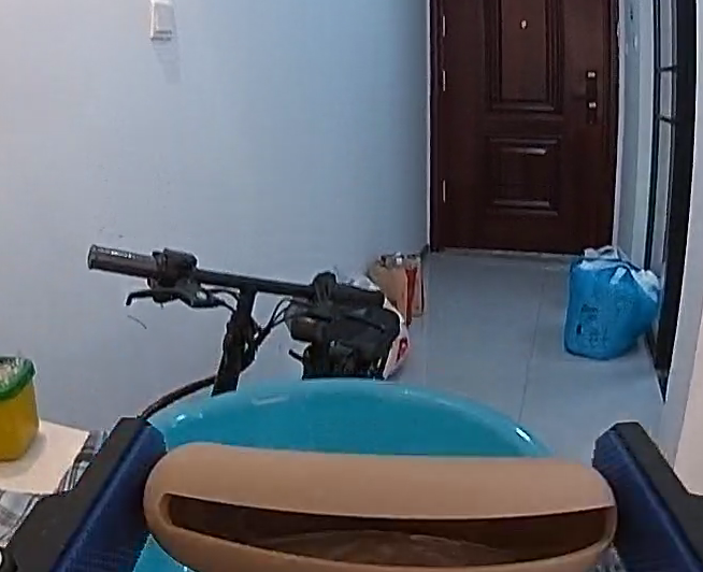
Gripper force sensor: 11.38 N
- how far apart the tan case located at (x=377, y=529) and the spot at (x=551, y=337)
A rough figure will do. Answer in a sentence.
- I'd say 10 ft.
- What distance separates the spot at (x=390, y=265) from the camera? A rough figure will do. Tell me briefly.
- Close to 10 ft.
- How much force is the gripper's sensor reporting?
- The gripper's force sensor is reporting 11.38 N.
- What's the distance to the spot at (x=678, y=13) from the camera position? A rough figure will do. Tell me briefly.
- Maybe 7 ft.
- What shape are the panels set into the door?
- Roughly rectangular
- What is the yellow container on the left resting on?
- It is resting on a flat, cream-colored surface.
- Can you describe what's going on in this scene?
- A gripper is holding a tan, hollow object with a long slot-like opening above a turquoise basin. Behind it, black handlebars stand near a pale wall, and a tiled hallway leads to a dark brown door. A full blue bag sits on the floor to the right.
